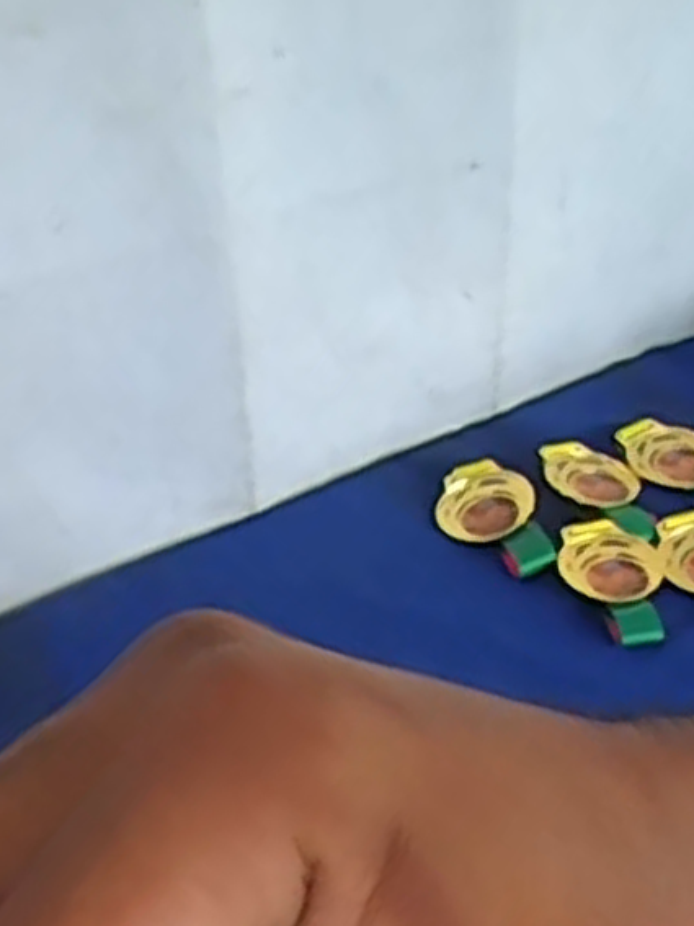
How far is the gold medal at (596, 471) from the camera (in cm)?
82.8
